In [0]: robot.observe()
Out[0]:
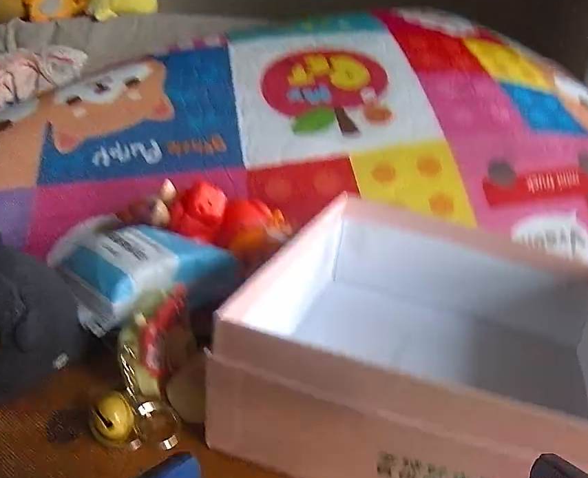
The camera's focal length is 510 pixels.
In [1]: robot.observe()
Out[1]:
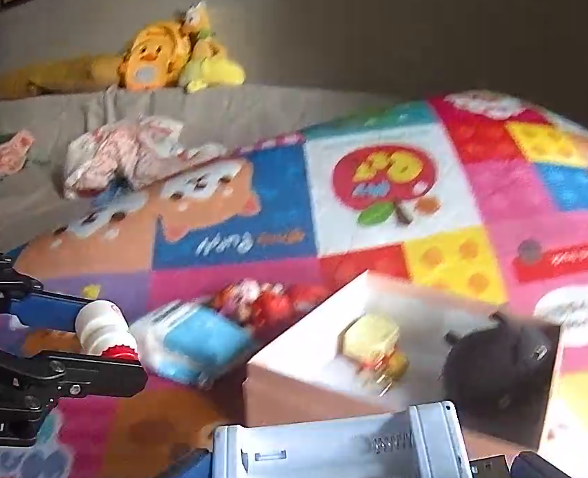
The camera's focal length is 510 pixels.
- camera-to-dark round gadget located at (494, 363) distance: 14.2 inches
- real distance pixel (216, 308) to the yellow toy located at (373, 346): 6.8 inches
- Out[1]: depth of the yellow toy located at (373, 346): 17.8 inches
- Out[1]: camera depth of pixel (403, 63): 55.2 inches
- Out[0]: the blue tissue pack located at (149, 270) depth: 11.0 inches
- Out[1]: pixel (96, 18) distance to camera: 74.6 inches
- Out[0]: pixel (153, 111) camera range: 19.9 inches
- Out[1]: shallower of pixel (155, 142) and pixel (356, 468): Pixel (356, 468)
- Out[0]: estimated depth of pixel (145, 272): 10.9 inches
